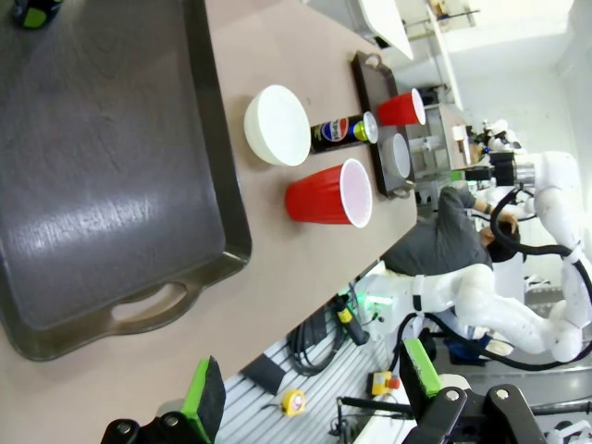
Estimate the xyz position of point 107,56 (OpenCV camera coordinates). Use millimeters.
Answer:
(-191, -182, 285)

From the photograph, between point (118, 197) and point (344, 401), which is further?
point (344, 401)

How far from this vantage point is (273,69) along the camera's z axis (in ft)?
1.663

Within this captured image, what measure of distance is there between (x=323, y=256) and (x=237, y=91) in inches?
12.52

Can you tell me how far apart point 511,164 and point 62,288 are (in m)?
0.840

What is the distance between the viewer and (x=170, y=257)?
355 millimetres

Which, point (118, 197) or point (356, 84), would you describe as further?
point (356, 84)

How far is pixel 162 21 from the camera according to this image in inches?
13.54

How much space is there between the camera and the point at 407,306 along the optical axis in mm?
956

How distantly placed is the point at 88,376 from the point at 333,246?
18.60 inches

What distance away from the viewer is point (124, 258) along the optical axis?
306mm

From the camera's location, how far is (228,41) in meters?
0.430

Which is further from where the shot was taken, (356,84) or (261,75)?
(356,84)

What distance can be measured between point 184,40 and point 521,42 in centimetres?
399.9

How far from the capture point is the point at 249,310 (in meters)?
0.445

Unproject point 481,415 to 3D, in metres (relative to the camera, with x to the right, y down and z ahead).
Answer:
(0.058, 0.056, 0.078)

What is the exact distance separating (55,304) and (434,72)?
431.4 cm

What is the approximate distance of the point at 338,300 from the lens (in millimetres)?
838

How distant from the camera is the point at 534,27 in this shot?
2.457m

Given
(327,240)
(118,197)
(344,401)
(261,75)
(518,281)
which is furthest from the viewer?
(518,281)

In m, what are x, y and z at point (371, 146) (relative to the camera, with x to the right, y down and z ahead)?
(0.199, -0.199, 0.777)

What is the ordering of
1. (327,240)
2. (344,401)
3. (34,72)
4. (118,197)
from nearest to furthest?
(34,72), (118,197), (327,240), (344,401)

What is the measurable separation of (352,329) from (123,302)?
0.703 meters
